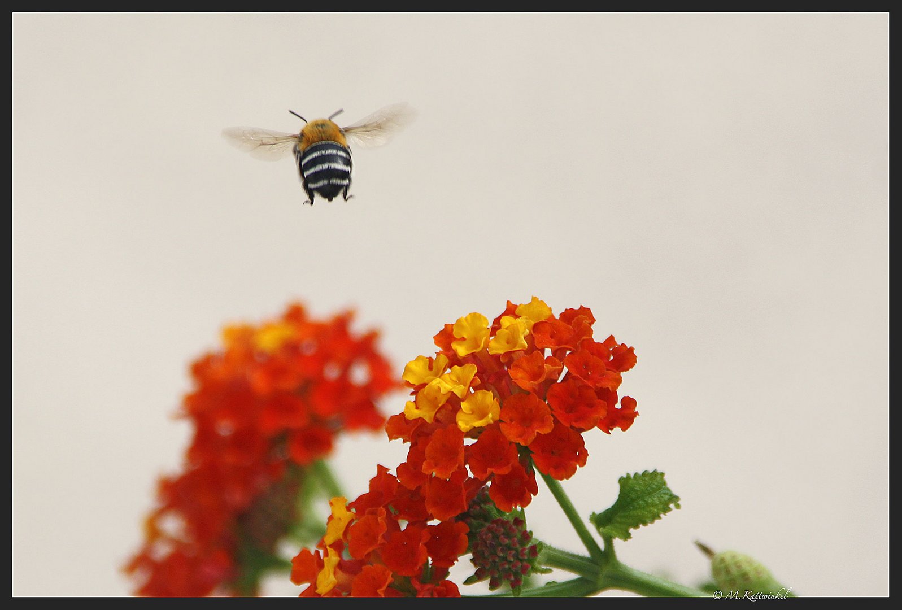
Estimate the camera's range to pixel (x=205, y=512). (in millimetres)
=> 196 millimetres
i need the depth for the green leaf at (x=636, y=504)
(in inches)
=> 5.7 inches
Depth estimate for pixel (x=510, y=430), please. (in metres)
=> 0.140 metres
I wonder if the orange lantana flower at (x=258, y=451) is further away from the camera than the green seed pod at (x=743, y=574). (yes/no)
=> yes
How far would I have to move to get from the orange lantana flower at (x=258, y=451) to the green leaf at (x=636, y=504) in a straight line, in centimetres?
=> 6.9 centimetres
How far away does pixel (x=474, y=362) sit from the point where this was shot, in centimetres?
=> 14.8 centimetres
